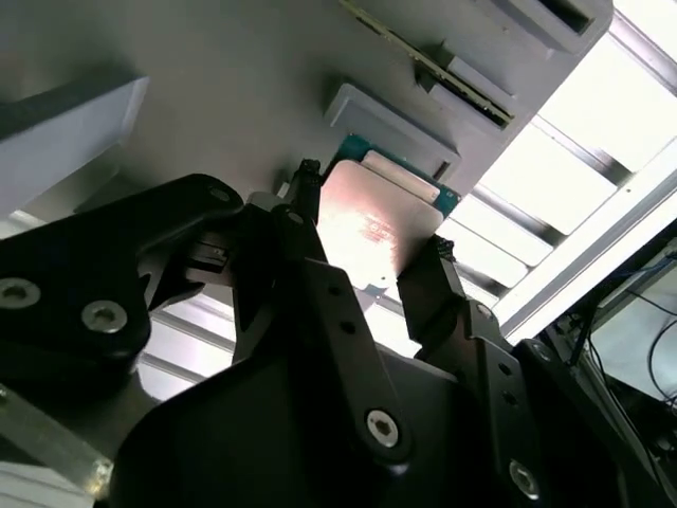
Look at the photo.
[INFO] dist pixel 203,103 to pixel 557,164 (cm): 15.8
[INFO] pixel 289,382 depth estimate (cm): 7.3
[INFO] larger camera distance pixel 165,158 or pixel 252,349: pixel 165,158
